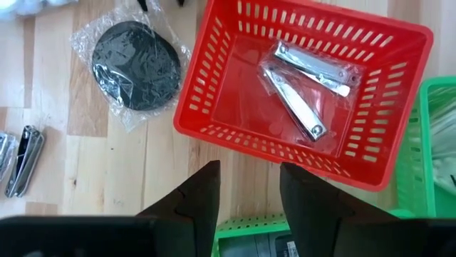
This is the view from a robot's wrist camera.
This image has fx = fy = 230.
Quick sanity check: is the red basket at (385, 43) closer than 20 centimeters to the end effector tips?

yes

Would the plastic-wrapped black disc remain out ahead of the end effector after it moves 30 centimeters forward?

no

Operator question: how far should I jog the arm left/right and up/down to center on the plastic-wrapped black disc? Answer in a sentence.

You point straight at the plastic-wrapped black disc after moving 10.3 centimeters to the left and 4.2 centimeters up.

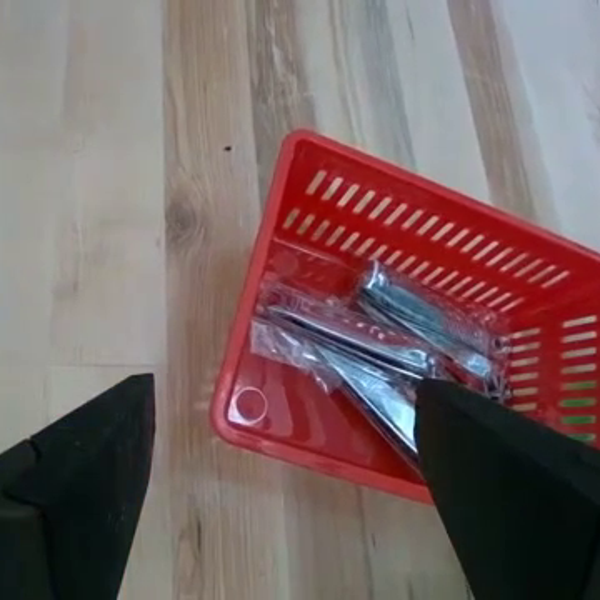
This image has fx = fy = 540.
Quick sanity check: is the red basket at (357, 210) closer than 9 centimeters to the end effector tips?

no

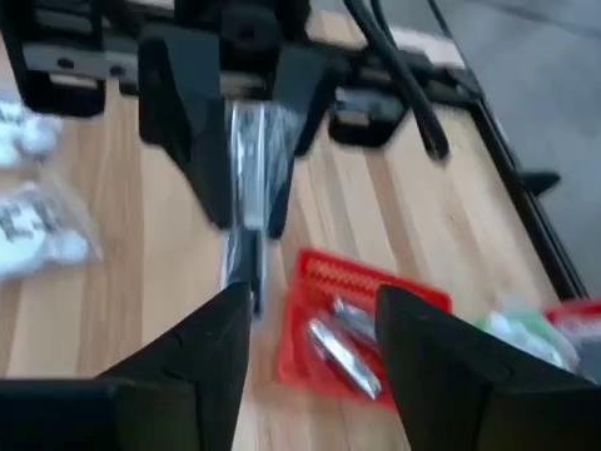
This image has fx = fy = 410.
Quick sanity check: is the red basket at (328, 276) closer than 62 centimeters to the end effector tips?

yes

